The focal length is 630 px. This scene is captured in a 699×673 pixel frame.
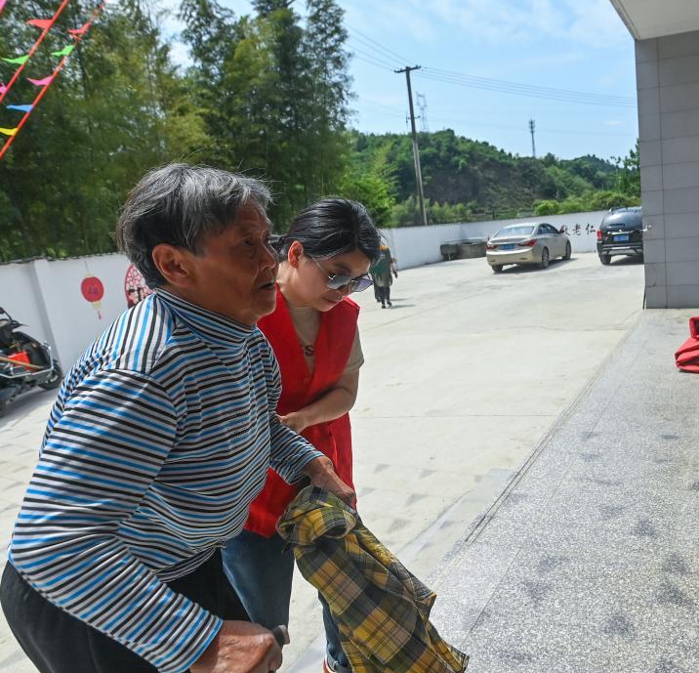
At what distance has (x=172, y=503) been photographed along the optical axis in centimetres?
100

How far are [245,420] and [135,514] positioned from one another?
0.77ft

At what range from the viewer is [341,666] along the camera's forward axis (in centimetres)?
183

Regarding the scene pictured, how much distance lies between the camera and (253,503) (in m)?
1.56

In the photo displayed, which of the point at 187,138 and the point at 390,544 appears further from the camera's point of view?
the point at 187,138

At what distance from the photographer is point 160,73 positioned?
11.5 metres

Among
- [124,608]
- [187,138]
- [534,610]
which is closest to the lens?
[124,608]

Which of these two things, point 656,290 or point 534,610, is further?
point 656,290

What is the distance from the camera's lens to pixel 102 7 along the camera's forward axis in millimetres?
8382

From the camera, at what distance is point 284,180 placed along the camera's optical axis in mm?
16531

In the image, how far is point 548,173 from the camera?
2392 inches

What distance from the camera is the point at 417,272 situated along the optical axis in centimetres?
1939

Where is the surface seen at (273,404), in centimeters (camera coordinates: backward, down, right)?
(-138, 15, -17)

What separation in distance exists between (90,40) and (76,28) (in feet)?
2.54

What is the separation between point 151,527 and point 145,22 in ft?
39.4

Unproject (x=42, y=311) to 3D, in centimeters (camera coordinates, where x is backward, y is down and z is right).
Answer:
(-819, -33, -404)

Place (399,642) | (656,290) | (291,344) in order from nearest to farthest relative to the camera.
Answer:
1. (399,642)
2. (291,344)
3. (656,290)

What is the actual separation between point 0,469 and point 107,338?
4.68m

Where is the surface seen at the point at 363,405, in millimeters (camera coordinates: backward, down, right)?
(-5357, 591, 116)

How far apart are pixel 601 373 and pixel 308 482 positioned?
13.6 feet

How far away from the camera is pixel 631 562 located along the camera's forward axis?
2.30 m

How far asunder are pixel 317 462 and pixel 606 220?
1461cm

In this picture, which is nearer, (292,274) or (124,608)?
(124,608)
